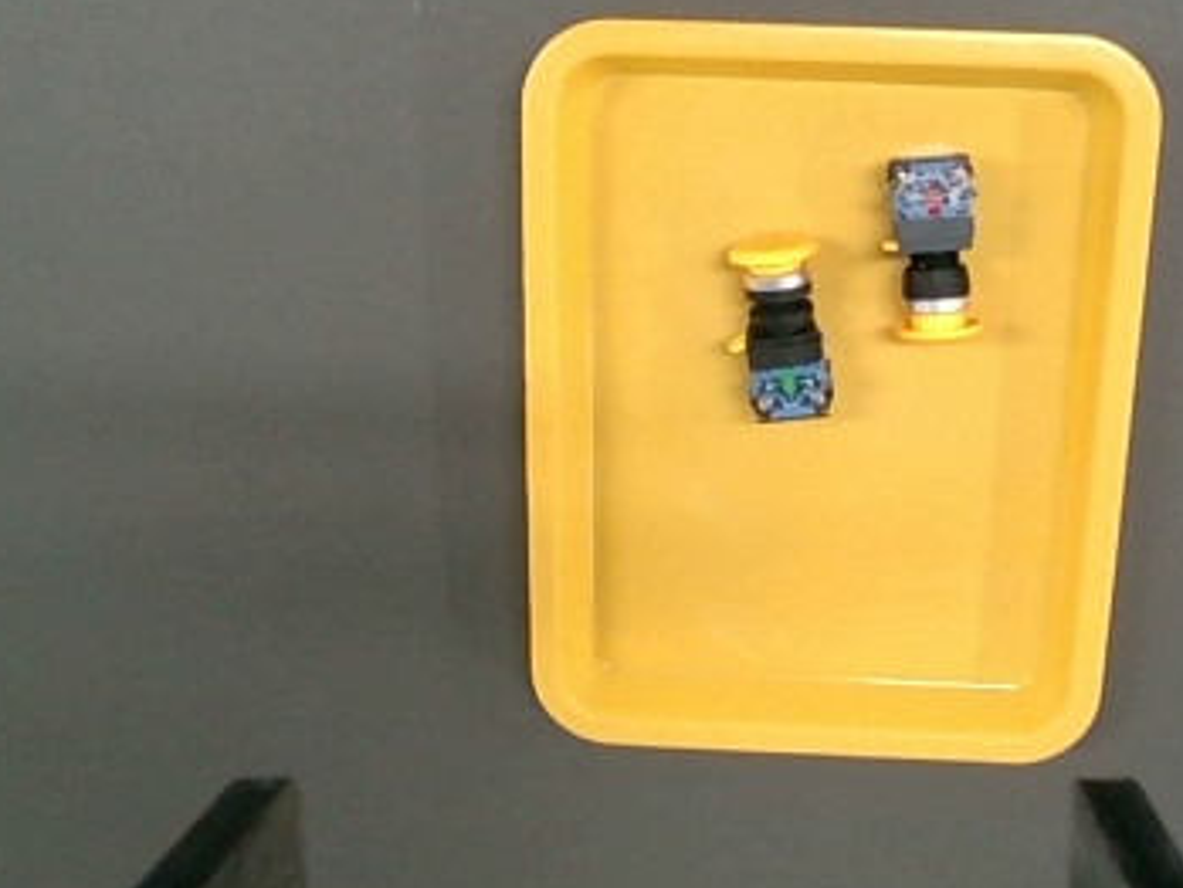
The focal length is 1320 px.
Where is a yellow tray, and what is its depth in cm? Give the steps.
Position in the image: (879, 577)
Opposite edges: (813, 749), (845, 28)
Apparent size = √((845 - 813)² + (749 - 28)²) = 722 px
Real size ≈ 33.4 cm
Depth = focal length · real size / apparent size = 1320 · 33.4 / 722 = 61.1 cm
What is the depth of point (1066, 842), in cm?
65.8
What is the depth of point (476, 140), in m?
0.587
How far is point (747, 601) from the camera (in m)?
0.634
